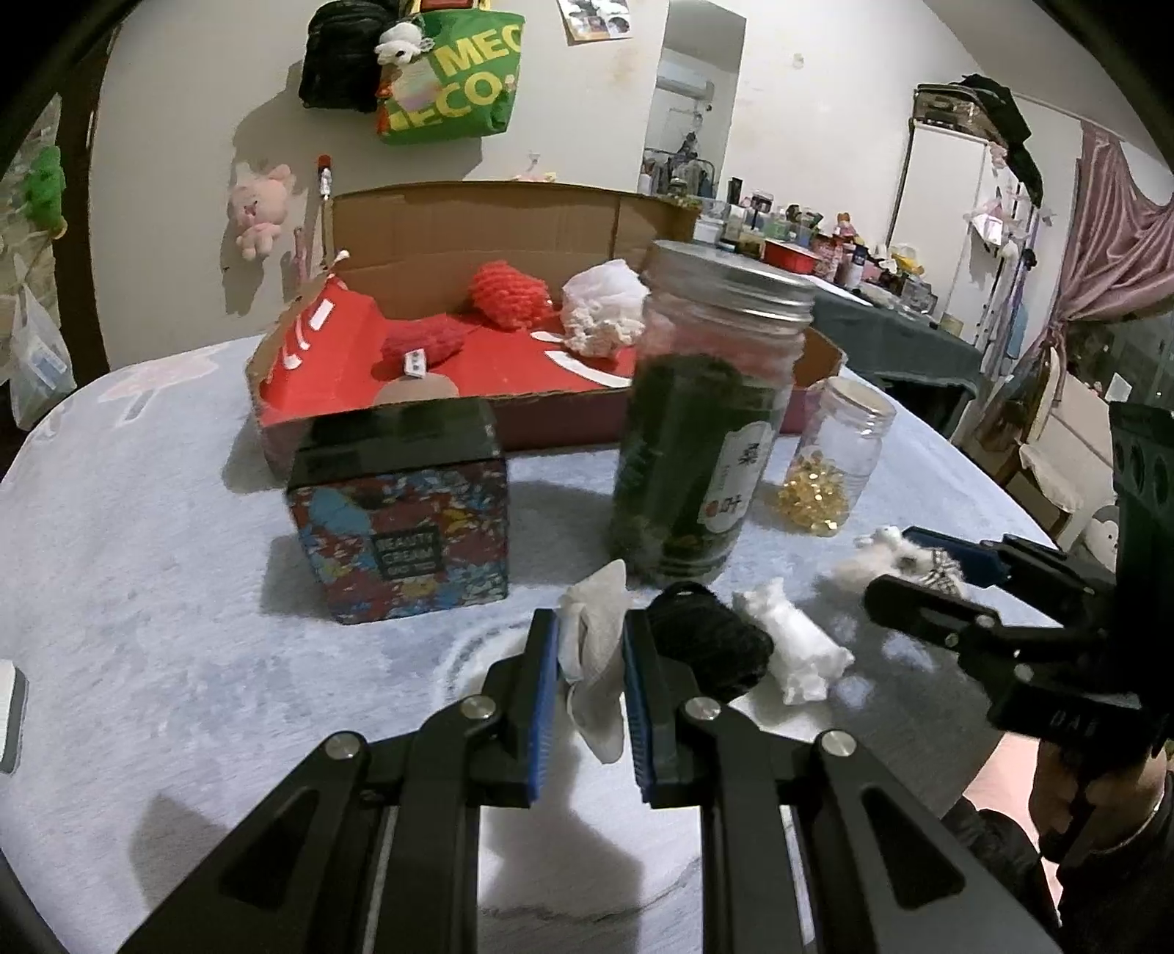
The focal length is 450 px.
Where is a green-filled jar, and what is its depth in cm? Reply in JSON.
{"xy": [719, 349], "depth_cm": 12.2}
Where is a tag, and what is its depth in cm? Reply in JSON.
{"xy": [743, 455], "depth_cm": 14.2}
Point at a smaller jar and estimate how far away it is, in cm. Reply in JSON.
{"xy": [837, 455], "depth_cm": 19.5}
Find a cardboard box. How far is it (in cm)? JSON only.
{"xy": [417, 243], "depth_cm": 34.7}
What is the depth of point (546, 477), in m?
0.225
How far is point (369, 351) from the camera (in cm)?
30.7
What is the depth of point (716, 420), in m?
0.135
